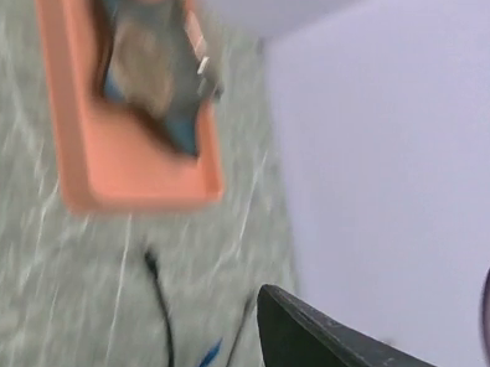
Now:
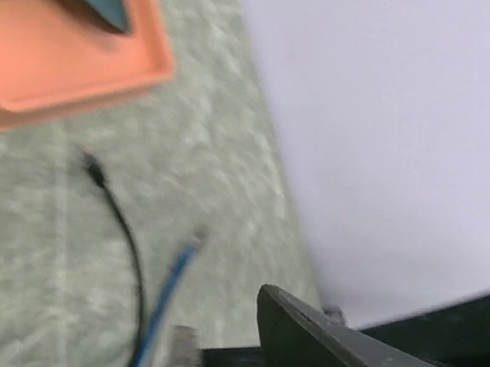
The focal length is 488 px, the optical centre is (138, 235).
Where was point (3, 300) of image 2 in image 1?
[63, 350]
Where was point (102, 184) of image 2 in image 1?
[154, 272]
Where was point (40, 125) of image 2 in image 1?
[115, 217]
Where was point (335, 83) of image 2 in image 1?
[354, 230]
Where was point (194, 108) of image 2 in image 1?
[232, 229]
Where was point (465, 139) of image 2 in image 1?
[466, 294]
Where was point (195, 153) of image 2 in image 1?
[229, 266]
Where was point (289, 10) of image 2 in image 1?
[319, 166]
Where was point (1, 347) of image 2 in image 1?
out of view
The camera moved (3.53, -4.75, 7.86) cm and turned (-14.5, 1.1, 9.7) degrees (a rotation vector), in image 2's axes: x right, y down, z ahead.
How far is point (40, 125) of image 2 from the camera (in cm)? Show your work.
Same point in image 1: (115, 217)
Lens distortion: small
With the camera's turn undone = (115, 217) rotated by (14.5, -1.1, -9.7) degrees = (91, 95)
Shift in x = 91 - 40 = 51 px
Pixels from centre = 91 - 138 = -47 px
Depth = (focal length * move right - pixels from centre * move ahead) / shift = (488 * 3.53 - (-47) * 7.86) / 51 = (1722.64 - (-369.42)) / 51 = 2092.06 / 51 = 41.0 cm
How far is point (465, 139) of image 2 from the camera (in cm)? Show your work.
Same point in image 1: (466, 294)
Lens distortion: too large to triangulate
Depth by eye: about 60.9 cm
